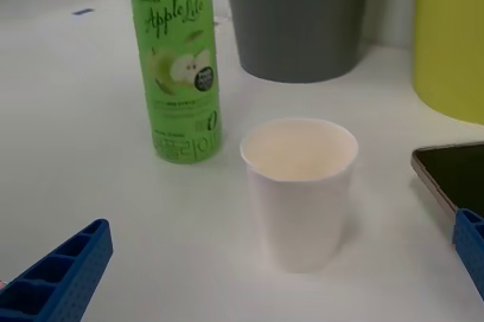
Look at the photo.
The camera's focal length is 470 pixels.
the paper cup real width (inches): 2.2
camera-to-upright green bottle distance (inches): 14.3
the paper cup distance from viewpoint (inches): 10.2
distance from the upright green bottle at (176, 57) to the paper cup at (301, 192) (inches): 6.4
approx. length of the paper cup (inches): 3.7
